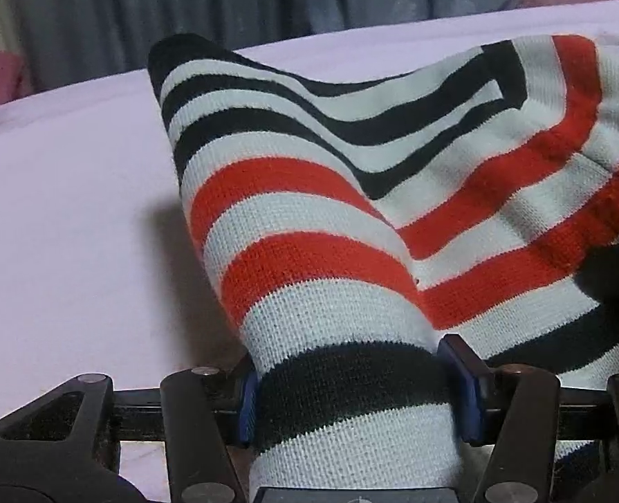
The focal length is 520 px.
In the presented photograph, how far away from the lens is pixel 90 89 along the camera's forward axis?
1.290 ft

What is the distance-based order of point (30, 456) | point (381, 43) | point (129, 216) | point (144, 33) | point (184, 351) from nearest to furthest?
point (30, 456)
point (184, 351)
point (129, 216)
point (381, 43)
point (144, 33)

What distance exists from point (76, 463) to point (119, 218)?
232 millimetres

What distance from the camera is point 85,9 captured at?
1191 mm

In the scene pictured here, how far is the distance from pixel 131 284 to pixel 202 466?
0.628 ft

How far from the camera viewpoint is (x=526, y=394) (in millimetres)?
85

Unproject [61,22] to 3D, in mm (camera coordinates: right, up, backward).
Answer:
(-693, 606, -1190)

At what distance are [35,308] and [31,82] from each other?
132.5cm

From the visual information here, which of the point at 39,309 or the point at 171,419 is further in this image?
the point at 39,309

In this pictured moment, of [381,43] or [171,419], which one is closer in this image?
[171,419]

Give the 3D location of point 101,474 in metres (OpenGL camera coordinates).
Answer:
(-0.031, -0.033, -0.066)

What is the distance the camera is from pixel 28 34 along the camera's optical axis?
117.8 centimetres

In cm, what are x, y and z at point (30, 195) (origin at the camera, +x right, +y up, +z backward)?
(-18.5, 3.4, -30.2)

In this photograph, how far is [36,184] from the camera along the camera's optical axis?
0.31 meters

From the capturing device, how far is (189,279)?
9.80 inches

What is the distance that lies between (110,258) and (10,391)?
9.0cm

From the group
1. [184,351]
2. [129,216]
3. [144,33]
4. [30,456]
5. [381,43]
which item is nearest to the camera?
[30,456]

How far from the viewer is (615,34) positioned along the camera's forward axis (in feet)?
1.38

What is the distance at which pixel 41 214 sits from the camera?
288 mm

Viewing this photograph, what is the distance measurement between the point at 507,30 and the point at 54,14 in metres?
1.23

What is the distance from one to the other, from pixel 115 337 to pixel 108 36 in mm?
1306

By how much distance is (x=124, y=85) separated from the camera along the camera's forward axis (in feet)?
1.28

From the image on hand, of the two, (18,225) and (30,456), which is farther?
(18,225)
